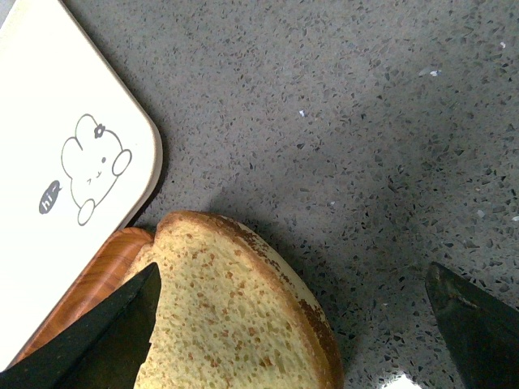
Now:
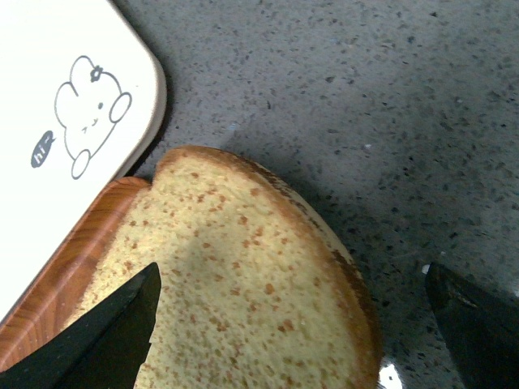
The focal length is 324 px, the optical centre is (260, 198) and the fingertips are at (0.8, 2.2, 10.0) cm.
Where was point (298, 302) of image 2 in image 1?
[274, 342]
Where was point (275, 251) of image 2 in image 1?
[255, 301]
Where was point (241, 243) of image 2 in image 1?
[228, 293]
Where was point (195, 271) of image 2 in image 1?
[192, 316]
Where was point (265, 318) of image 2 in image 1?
[249, 355]
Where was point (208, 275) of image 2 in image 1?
[202, 320]
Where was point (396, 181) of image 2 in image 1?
[356, 233]
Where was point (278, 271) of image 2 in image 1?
[258, 317]
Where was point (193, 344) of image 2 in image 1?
[191, 378]
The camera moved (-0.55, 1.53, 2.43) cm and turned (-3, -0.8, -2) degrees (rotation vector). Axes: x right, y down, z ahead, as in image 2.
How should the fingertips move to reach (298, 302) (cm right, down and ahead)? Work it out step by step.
In image 1: (274, 342)
Lens distortion: small
With the camera's turn undone = (274, 342) rotated by (3, 0.8, 2) degrees = (274, 323)
Disparity in x = 274 - 298 = -24 px
Pixels from centre = 274 - 260 = 14 px
Depth = (focal length * move right - pixels from centre * move ahead) / disparity = (324 * (-0.55) - 14 * 2.43) / (-24) = (-178.2 - 34.02) / (-24) = -212.22 / (-24) = 8.8 cm
Right of the camera = (x - centre x) * depth / focal length = (298 - 260) * 8.8 / 324 = 1.0 cm
Down from the camera = (y - centre y) * depth / focal length = (302 - 198) * 8.8 / 324 = 2.8 cm
Offset = (right, down, depth) - fingertips = (1.0, 2.8, 8.8) - (0.8, 2.2, 10.0) = (0.2, 0.6, -1.2) cm
If I closed now, would that point be between the fingertips? yes
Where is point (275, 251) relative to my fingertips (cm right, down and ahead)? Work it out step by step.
In image 1: (255, 301)
Lens distortion: small
With the camera's turn undone = (255, 301) rotated by (3, 0.8, 2) degrees = (256, 282)
Disparity in y = 282 - 251 = 31 px
Pixels from centre = 282 - 198 = 84 px
Depth = (focal length * move down - pixels from centre * move ahead) / disparity = (324 * 1.53 - 84 * 2.43) / 31 = (495.72 - 204.12) / 31 = 291.6 / 31 = 9.4 cm
Right of the camera = (x - centre x) * depth / focal length = (275 - 260) * 9.4 / 324 = 0.4 cm
Down from the camera = (y - centre y) * depth / focal length = (251 - 198) * 9.4 / 324 = 1.5 cm
Offset = (right, down, depth) - fingertips = (0.4, 1.5, 9.4) - (0.8, 2.2, 10.0) = (-0.4, -0.7, -0.6) cm
If I closed now, would that point be between the fingertips? yes
